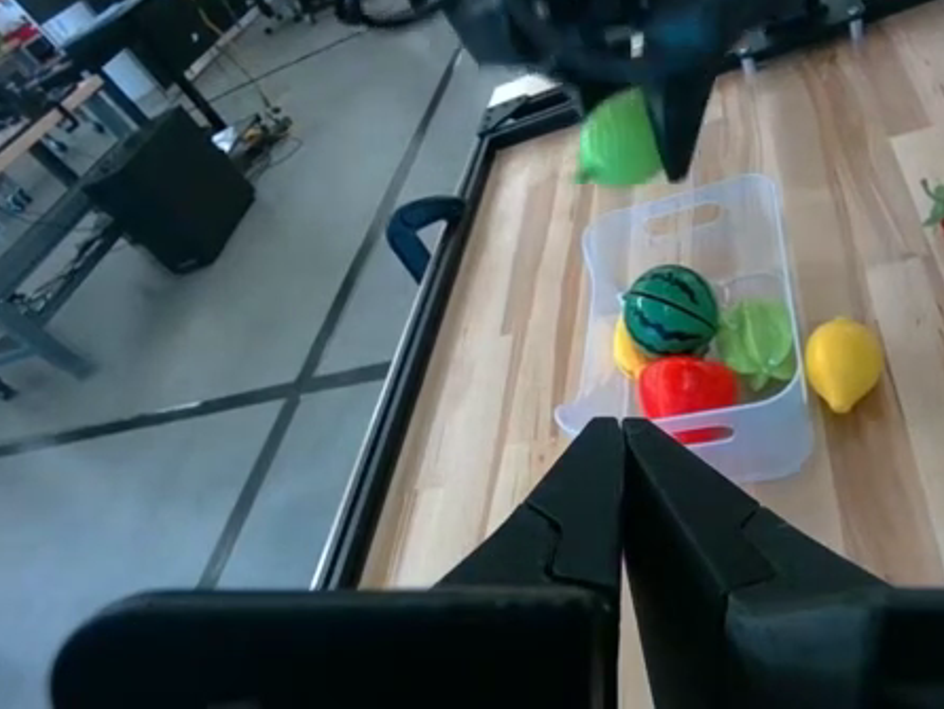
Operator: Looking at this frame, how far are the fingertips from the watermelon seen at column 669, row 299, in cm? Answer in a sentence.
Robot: The fingertips are 33.0 cm from the watermelon seen at column 669, row 299.
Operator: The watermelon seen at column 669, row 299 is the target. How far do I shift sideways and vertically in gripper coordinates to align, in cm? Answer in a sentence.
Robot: Move the gripper 5.2 cm to the right and 7.2 cm down.
